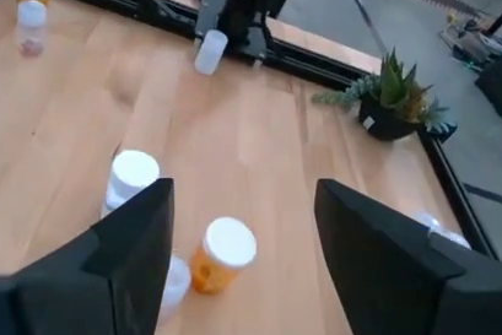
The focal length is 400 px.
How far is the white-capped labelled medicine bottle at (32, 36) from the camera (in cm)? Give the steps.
Actual size: about 7.0 cm
Edge pixels: (32, 0), (32, 57)
Size in pixels = 57 - 0 = 57 px
Distance from the camera = focal length * actual size / size in pixels = 400 * 7.0 / 57 = 49.1 cm
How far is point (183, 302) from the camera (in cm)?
35.1
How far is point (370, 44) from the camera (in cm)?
329.4
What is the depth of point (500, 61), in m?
3.290
